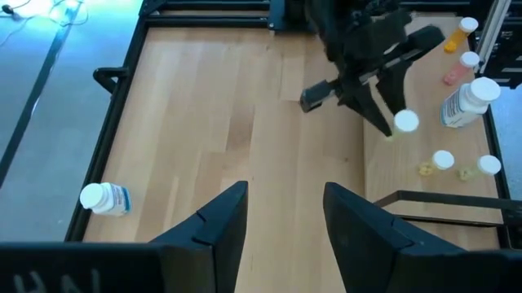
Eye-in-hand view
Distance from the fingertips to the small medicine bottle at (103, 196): 41.8 cm.
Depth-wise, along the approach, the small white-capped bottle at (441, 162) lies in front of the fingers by 24.6 cm.
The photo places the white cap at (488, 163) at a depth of 36.3 cm.
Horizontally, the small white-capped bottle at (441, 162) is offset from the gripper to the right.
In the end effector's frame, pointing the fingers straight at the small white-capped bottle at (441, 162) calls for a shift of 24.2 cm right and 8.9 cm down.
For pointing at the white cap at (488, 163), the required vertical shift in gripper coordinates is down.
